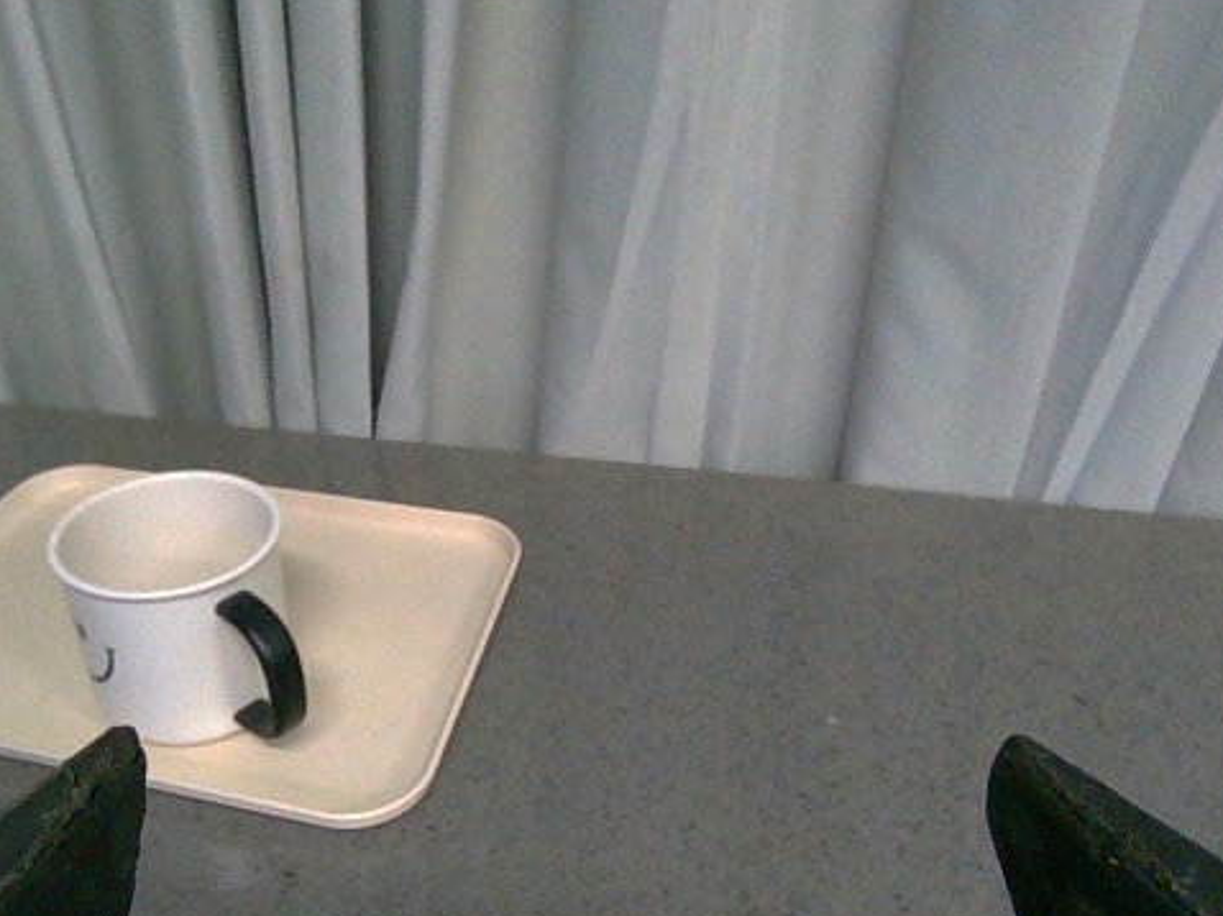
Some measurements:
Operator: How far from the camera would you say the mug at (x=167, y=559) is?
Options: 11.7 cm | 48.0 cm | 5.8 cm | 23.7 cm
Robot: 48.0 cm
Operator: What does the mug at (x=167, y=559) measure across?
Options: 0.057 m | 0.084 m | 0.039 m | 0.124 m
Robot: 0.084 m
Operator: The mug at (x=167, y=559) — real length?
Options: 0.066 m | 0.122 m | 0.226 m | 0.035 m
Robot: 0.122 m
